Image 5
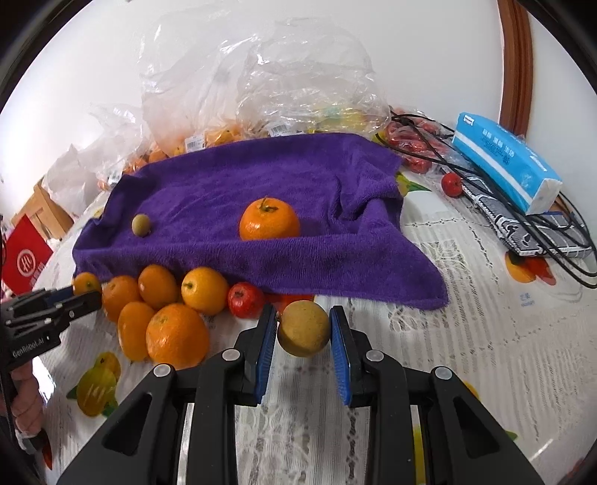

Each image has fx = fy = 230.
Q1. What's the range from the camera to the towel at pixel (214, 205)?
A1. around 234mm

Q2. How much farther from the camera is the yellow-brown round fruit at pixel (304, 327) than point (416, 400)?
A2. around 43mm

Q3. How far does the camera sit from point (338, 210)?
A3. around 198mm

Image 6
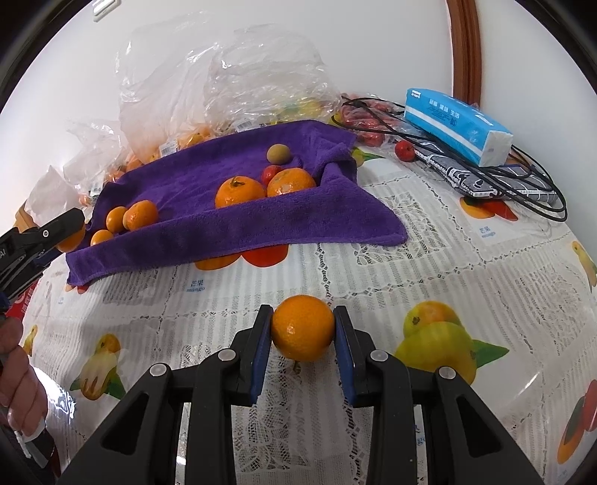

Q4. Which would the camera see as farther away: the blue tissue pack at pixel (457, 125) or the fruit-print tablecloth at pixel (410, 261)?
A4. the blue tissue pack

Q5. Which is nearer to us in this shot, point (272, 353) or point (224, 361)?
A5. point (224, 361)

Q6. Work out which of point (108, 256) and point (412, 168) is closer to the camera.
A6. point (108, 256)

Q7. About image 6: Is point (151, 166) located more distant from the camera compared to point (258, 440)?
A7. yep

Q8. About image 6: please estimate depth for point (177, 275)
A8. around 174mm

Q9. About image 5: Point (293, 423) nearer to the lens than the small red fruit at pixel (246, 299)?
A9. yep

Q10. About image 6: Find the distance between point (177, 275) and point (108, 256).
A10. around 93mm

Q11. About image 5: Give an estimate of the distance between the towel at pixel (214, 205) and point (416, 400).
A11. around 243mm

